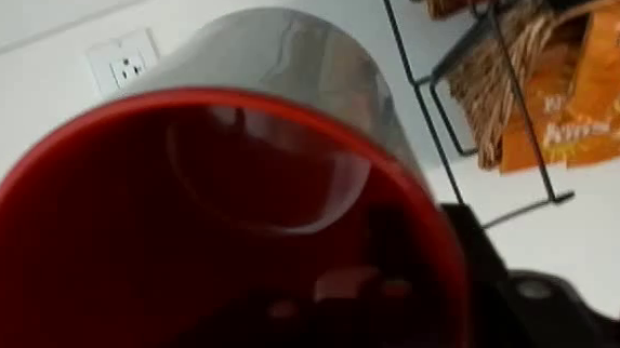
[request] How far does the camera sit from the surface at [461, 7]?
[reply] approx. 74.6 cm
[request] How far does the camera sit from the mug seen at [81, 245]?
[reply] approx. 16.7 cm
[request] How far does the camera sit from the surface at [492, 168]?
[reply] approx. 76.6 cm
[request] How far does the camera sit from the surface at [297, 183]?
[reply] approx. 21.5 cm
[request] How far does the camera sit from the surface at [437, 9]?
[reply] approx. 73.6 cm
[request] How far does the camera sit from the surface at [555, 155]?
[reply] approx. 76.8 cm
